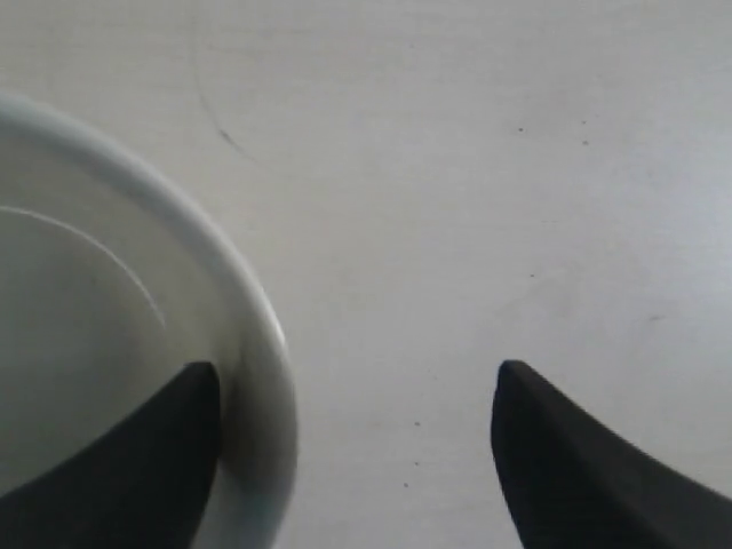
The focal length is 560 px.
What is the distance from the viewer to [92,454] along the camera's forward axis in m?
0.08

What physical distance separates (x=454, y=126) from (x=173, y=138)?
77mm

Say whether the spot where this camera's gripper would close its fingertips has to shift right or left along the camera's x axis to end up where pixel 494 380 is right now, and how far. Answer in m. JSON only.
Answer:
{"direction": "right", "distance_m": 0.042}

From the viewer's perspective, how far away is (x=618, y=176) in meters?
0.18

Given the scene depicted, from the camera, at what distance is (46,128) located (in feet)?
0.42

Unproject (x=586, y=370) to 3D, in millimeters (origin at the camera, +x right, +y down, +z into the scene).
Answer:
(74, 40, 190)

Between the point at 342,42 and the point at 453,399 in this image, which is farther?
the point at 453,399

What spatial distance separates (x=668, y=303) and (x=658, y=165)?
48 mm

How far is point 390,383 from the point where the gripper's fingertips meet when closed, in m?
0.05

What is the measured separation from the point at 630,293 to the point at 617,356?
2.2 centimetres

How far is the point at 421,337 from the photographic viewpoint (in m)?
0.17

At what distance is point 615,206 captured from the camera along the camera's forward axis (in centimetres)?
18.3

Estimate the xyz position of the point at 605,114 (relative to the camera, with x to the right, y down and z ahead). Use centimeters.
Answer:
(7.4, -4.2, 17.6)

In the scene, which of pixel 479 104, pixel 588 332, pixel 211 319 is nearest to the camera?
pixel 211 319

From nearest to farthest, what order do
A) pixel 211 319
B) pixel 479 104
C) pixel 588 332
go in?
pixel 211 319, pixel 479 104, pixel 588 332

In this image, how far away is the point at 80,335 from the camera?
0.443 feet

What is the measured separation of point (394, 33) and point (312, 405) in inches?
4.25

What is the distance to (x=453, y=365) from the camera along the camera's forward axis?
0.578ft

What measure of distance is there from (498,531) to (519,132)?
0.438ft

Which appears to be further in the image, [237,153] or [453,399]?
[453,399]

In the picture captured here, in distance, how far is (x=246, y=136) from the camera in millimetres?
148

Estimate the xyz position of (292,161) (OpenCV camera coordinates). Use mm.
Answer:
(-20, -24, 152)

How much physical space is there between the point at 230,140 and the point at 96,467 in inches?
3.59

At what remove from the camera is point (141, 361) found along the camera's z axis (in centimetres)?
13.9

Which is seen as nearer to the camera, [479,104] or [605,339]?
[479,104]

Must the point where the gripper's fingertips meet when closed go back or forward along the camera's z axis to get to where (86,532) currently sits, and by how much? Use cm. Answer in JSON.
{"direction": "back", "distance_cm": 5.9}

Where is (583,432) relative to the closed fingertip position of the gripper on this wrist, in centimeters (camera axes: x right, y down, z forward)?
(3.4, -0.4, -3.2)
